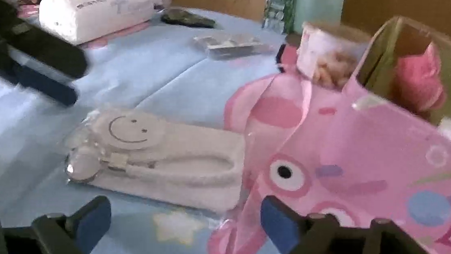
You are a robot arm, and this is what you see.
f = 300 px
1. Is a white tissue pack in the frame? Write 1 for yes and 0 for no.
1
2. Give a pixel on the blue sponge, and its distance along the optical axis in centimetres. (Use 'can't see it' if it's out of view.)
can't see it
3. Could you estimate how far the white smiley-face cloth at <164, 161> is from the camera in centimetres? Just the number. (Use 'can't see it' if it's out of view.)
16.9
4. Locate the blue tablecloth and estimate the distance from the camera (centimetres). (Use 'can't see it' if it's out of view.)
<1, 153>, 16.9 centimetres
